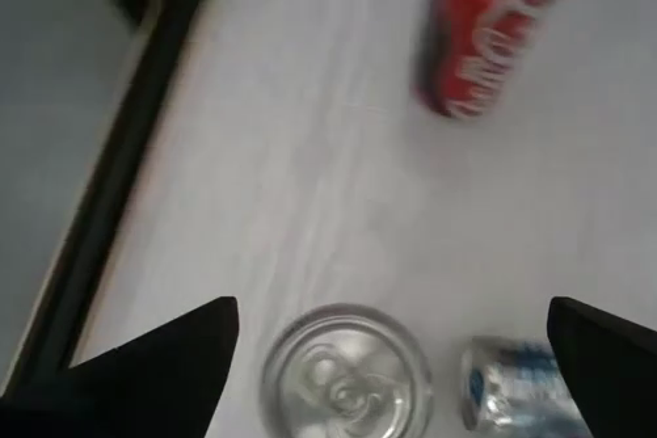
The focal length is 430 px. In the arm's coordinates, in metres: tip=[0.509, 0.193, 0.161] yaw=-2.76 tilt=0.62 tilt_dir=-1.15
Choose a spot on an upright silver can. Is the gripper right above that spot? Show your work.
Upright silver can: pixel (346, 384)
Spot straight below the gripper: (383, 324)
Offset right in the image ≈ -0.012 m
Offset up in the image ≈ -0.020 m
Image right, in the arm's axes = (cos(yaw), sin(yaw)) = (cos(-2.76), sin(-2.76)) = (-0.928, -0.372)
Image up, in the arm's axes = (-sin(yaw), cos(yaw)) = (0.372, -0.928)
Move = offset right * image right + offset up * image up = -0.012 * (-0.928, -0.372) + (-0.020) * (0.372, -0.928) = (0.004, 0.023) m
Goal = tip + move = (0.509, 0.193) + (0.004, 0.023) = (0.513, 0.216) m
Distance to move = sqrt(0.004^2 + 0.023^2) = 0.023 m
Lined up (within 0.02 m)? 0.023 >= 0.02, so no
